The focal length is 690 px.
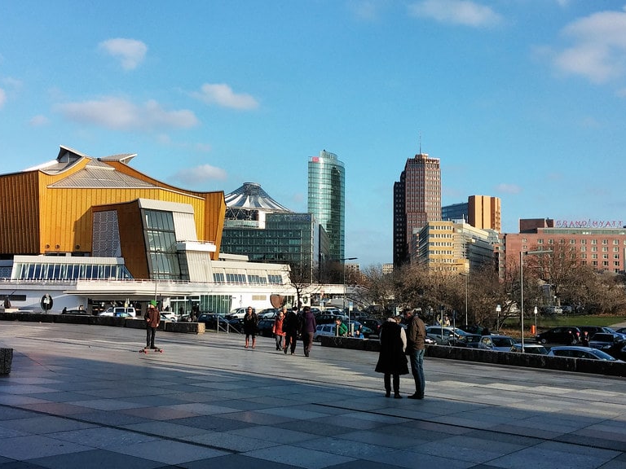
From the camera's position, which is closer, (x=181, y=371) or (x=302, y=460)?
(x=302, y=460)

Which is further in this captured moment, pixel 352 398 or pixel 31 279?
pixel 31 279

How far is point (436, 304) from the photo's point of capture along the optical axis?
63158 millimetres

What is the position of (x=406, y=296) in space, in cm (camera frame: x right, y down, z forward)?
(842, 566, 6340)

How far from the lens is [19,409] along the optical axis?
10.7m

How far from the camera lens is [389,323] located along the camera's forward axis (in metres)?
14.6

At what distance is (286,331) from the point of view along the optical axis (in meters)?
26.4

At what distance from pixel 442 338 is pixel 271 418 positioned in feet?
89.3

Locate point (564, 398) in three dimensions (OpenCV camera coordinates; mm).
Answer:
(5588, 3661, 15779)

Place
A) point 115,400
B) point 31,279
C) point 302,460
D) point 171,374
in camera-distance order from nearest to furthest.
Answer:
point 302,460 < point 115,400 < point 171,374 < point 31,279

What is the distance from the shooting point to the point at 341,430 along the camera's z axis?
34.3 feet

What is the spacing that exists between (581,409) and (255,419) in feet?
23.0

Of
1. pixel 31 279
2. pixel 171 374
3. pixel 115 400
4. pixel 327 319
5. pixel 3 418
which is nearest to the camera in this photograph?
pixel 3 418

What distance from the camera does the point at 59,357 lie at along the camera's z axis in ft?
65.1

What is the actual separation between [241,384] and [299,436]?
605cm

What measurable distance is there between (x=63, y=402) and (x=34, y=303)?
64.9 meters

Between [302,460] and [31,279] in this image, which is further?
[31,279]

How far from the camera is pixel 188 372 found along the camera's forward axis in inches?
697

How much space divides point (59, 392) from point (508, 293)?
198 ft

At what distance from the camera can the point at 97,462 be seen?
7512 millimetres

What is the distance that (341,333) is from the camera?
38.1 metres

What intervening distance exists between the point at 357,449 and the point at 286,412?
3093 mm

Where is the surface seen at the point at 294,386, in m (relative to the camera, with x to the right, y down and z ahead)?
(-0.43, 3.50, 15.98)
